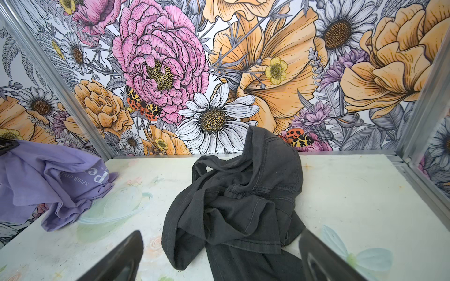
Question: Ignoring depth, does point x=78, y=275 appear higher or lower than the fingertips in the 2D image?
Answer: lower

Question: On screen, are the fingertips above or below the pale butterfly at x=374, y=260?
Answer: above

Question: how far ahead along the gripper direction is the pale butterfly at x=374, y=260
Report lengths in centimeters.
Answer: 9.6 centimeters

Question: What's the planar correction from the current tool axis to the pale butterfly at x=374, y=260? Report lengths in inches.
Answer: 10.5 inches to the right, then 7.6 inches down

